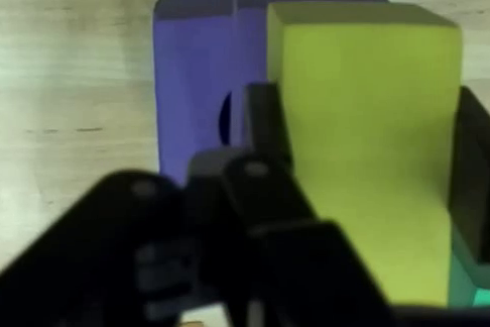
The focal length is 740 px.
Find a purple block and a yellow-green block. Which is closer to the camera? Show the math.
Purple block: pixel (190, 17), depth ≈ 22.4 cm
Yellow-green block: pixel (364, 56), depth ≈ 15.4 cm
Compare the depths: 15.4 < 22.4
Closer to the camera: yellow-green block
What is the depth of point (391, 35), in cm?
15.4
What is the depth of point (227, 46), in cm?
22.5
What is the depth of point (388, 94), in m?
0.15
